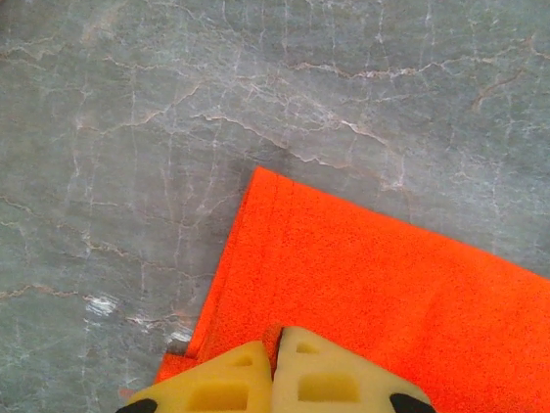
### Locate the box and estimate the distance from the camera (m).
I don't see the box anywhere in the frame.

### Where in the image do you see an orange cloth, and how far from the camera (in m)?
<372, 298>, 0.181 metres

